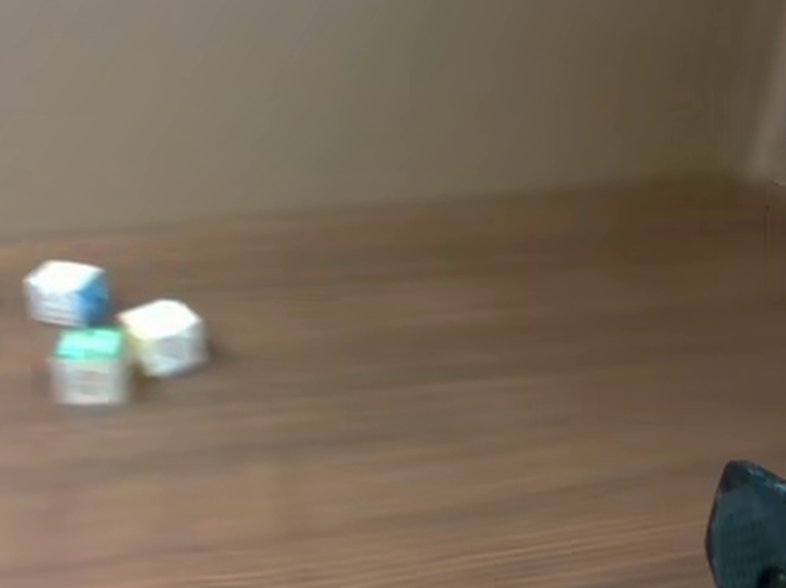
**Question:** As the camera sees it, how much left or right, up or down, and forward or back does the pale cube seen at (165, 331) need to travel to get to the green-trimmed cube seen at (90, 369)?
**Answer:** left by 1.4 in, then down by 0.7 in, then back by 1.0 in

**Question:** Is the green-trimmed cube seen at (90, 369) too wide for the jaws at an opening of 0.64 in?
**Answer:** yes

**Question:** Does the pale cube seen at (165, 331) span less than 0.7 in in width?
**Answer:** no

